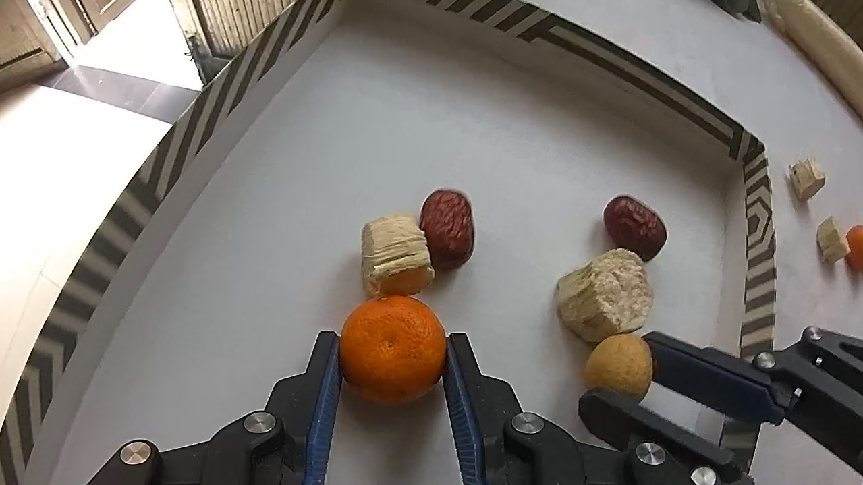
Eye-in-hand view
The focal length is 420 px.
> To crop the mandarin at (393, 344) out of this picture while leaving the beige cut chunk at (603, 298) in, which edge, right or left, should the crop come from?
Left.
> An arm moving in from the image's right side grabs the first object it reaches horizontally. Which is it, the beige cut chunk or the mandarin at (393, 344)?
The beige cut chunk.
